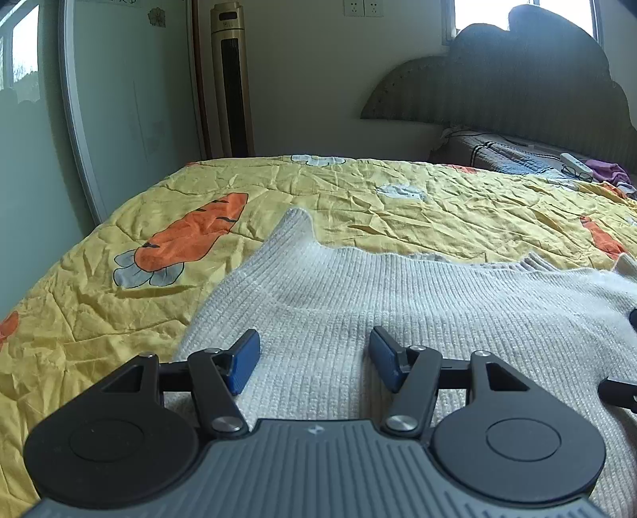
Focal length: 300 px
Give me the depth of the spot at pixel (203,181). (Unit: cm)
Its depth is about 46.9 cm.
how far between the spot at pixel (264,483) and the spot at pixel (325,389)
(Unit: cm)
About 9.2 cm.
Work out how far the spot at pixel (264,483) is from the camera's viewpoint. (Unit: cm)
Close to 4.1 cm.
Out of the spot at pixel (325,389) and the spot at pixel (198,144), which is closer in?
The spot at pixel (325,389) is nearer the lens.
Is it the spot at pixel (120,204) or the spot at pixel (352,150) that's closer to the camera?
Should be the spot at pixel (120,204).
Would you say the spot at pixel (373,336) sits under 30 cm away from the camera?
yes
